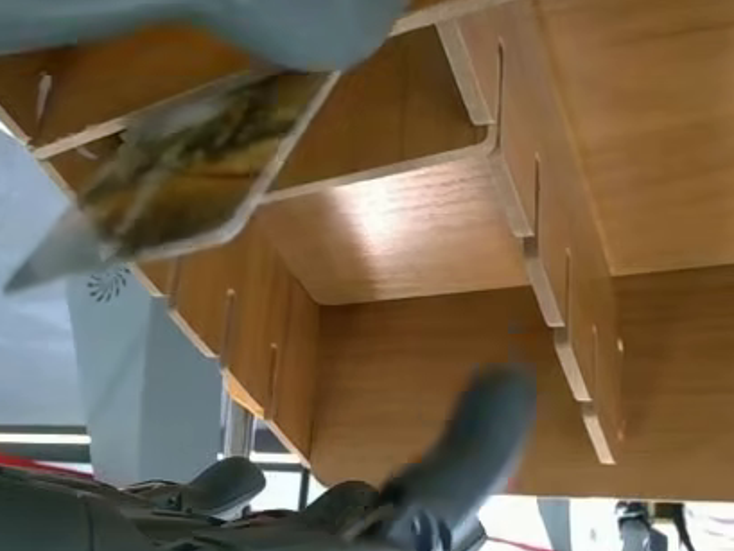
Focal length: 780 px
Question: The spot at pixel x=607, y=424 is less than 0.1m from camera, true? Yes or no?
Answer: no

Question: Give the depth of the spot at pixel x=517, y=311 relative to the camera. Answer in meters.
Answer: roughly 0.226m

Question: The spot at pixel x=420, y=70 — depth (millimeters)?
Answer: roughly 145mm

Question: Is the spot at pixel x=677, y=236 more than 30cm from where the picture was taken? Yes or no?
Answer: no

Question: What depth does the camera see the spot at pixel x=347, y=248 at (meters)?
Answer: roughly 0.231m

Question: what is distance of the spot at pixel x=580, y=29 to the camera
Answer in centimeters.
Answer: roughly 16.3cm

